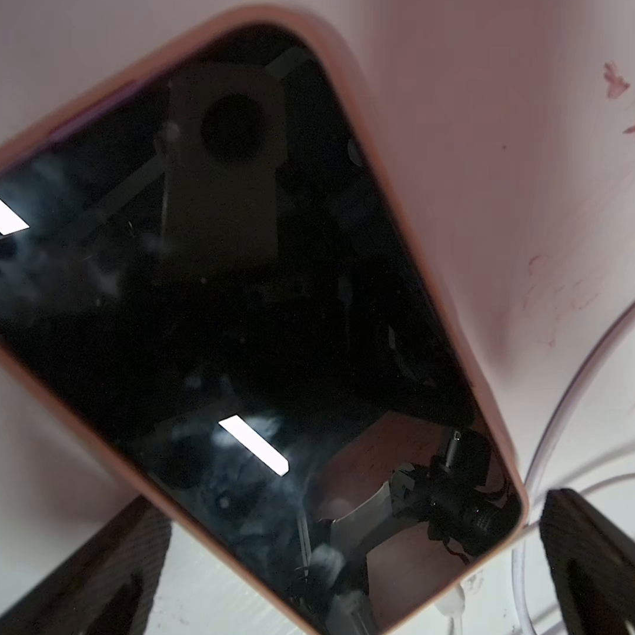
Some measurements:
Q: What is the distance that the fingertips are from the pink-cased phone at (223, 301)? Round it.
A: ~6 centimeters
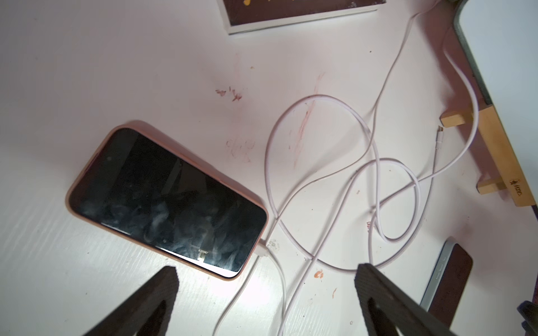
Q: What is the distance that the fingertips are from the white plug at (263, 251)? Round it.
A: ~10 centimeters
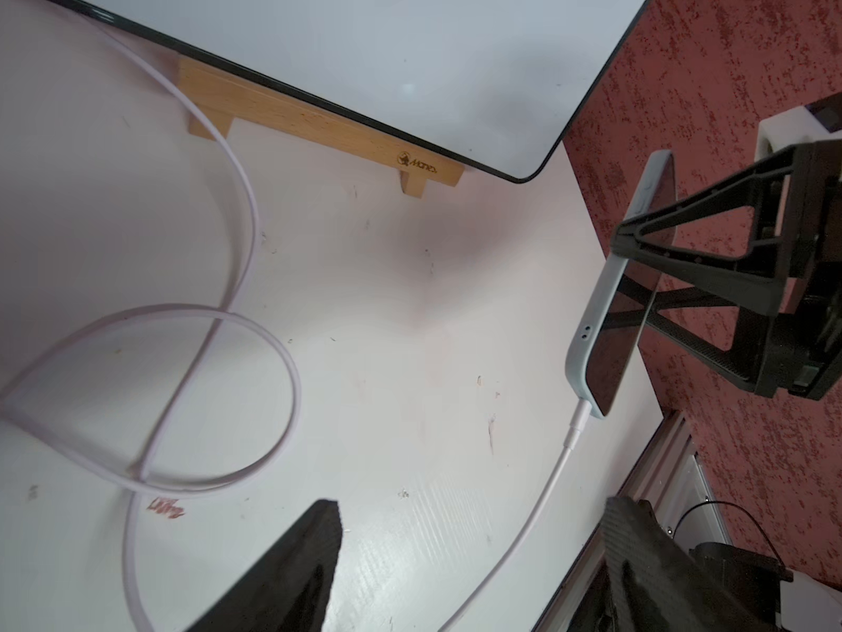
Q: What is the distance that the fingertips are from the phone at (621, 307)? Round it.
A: ~14 centimeters
